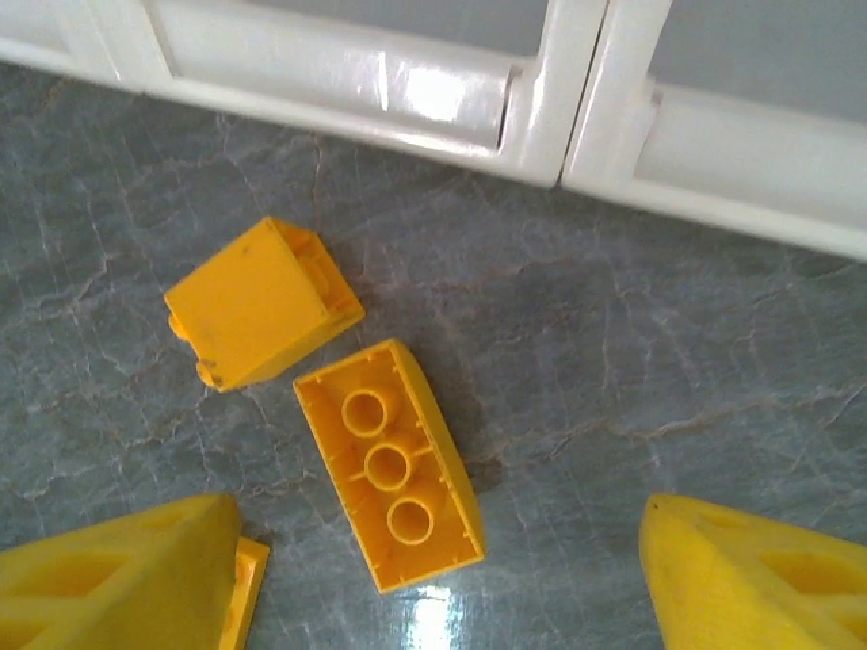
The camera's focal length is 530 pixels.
I can touch the sloped brick located at 260,302 with my fingertips by moving 48 millimeters to the left, 15 millimeters up and 60 millimeters forward.
In the pointing direction, the distance still to close between the jaws and the upturned brick located at 389,467 is 47 millimeters.
The lateral offset of the upturned brick located at 389,467 from the gripper fingertips is 14 millimeters to the left.
